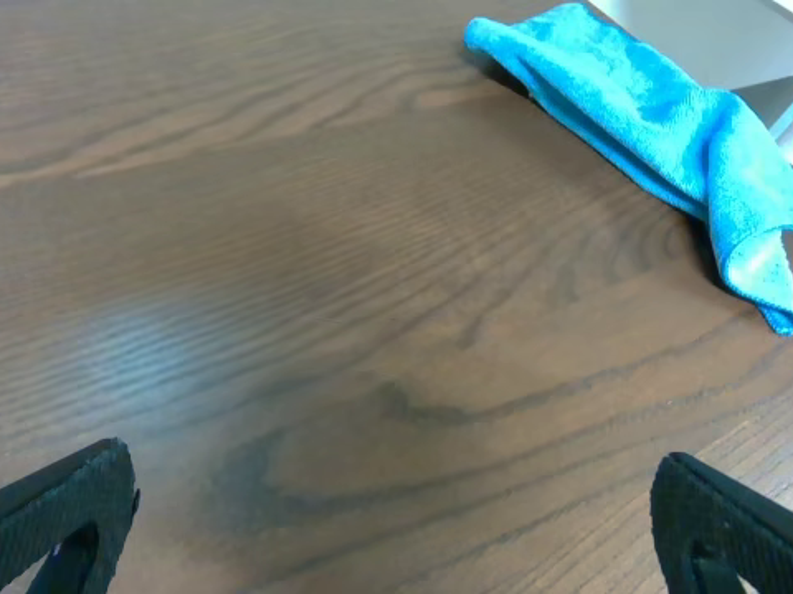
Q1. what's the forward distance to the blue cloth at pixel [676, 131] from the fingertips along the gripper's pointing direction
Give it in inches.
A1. 12.3

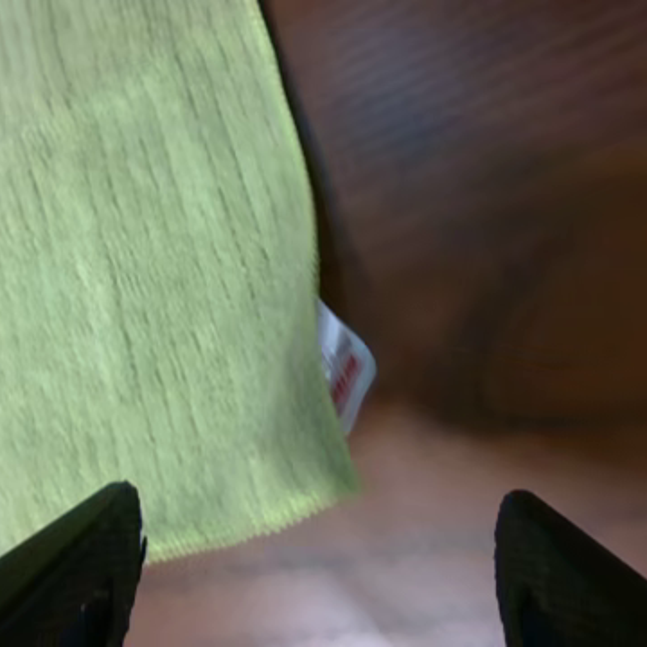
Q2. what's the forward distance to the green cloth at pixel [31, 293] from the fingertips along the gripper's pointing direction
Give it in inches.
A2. 4.5

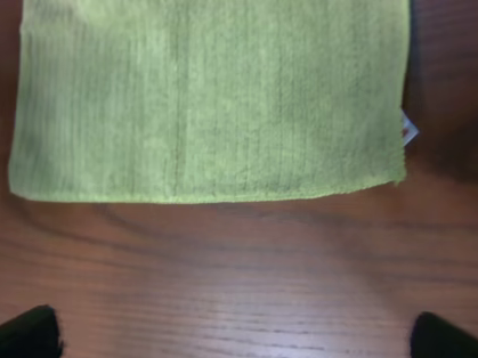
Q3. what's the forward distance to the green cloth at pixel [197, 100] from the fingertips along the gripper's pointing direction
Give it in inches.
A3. 7.3

